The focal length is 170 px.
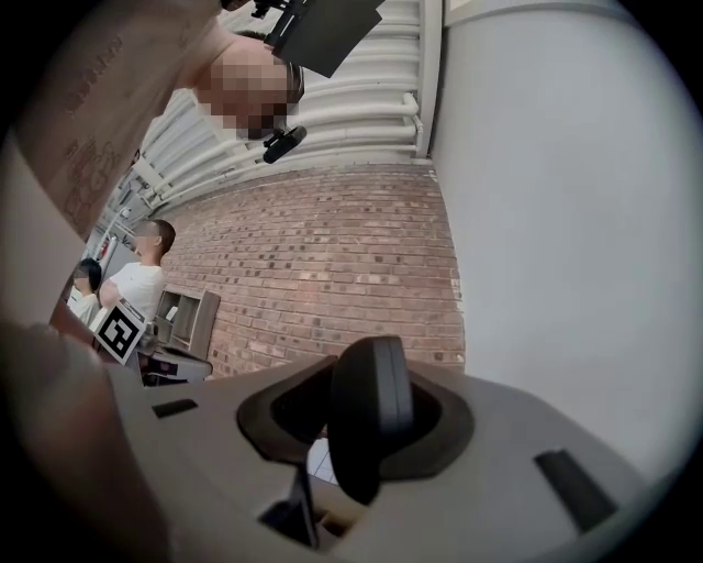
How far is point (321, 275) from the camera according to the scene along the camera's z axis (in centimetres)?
88.2

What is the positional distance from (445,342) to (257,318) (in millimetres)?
966

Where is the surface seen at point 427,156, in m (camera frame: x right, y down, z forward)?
(0.645, -1.091, 1.238)

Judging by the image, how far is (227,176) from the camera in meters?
1.35

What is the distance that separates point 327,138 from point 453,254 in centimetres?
119.3

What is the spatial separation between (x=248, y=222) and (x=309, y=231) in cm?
58.5

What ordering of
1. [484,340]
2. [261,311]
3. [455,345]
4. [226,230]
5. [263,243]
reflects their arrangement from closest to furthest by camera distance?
[484,340] < [455,345] < [261,311] < [263,243] < [226,230]

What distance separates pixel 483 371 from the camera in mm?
491

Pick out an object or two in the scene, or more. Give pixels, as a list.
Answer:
- remote [372, 419]

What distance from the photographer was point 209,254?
109.0 centimetres

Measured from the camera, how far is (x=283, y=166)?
1.33 m

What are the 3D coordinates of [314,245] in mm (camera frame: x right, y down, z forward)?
(-247, -190, 966)

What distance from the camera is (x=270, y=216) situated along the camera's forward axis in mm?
1136

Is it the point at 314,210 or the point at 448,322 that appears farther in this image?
the point at 314,210

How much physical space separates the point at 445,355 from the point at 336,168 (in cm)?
154.2

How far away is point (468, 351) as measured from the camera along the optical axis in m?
0.62

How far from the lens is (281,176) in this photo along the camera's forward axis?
135.6 centimetres

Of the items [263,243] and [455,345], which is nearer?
[455,345]
